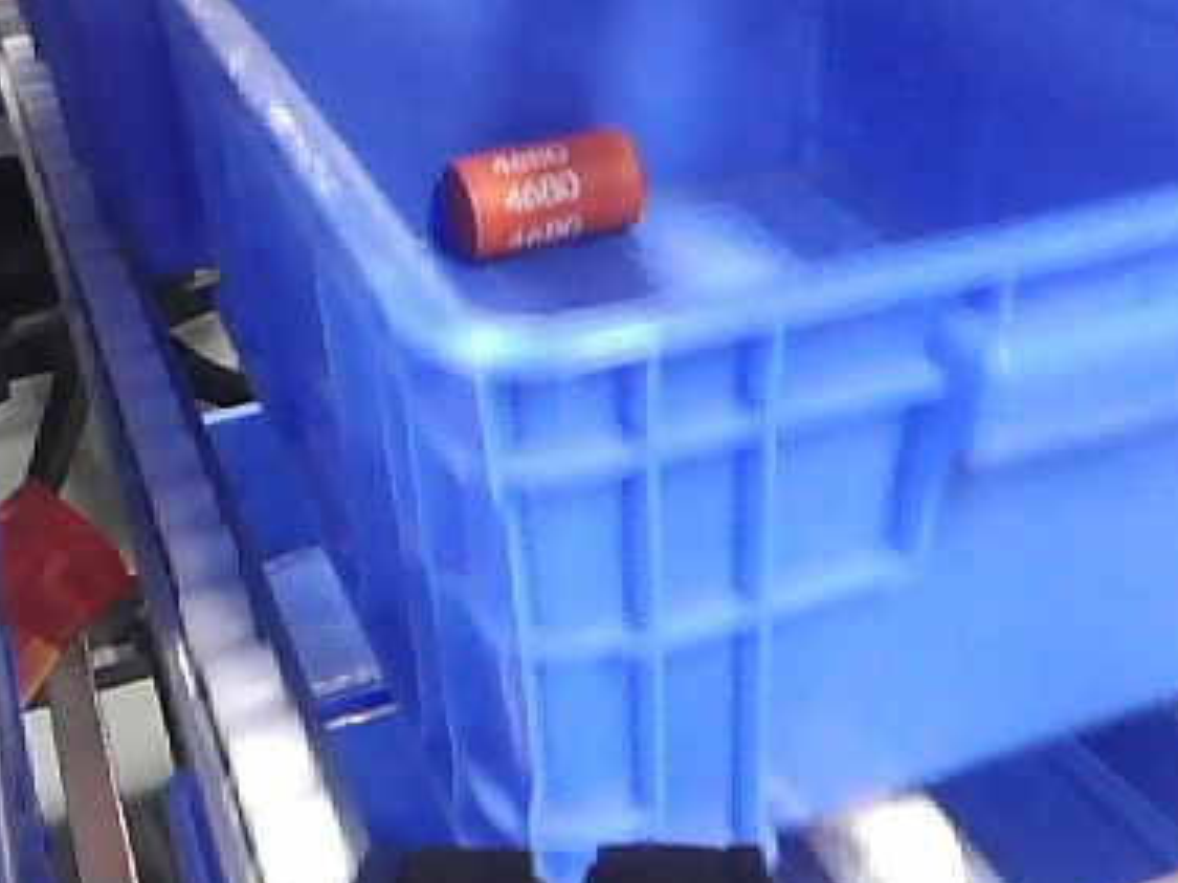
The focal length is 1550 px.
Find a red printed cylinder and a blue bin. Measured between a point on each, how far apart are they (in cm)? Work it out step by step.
Red printed cylinder: pixel (541, 193), depth ≈ 66.8 cm
Blue bin: pixel (981, 450), depth ≈ 32.9 cm
Offset across the image ≈ 15.3 cm
Depth offset = 66.8 - 32.9 = 33.9 cm
Straight-line distance = sqrt(offset across the image^2 + depth offset^2) = sqrt(15.3^2 + 33.9^2) = 37.2 cm
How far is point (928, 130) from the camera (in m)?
0.666
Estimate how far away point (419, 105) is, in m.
0.666
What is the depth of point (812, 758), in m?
0.385
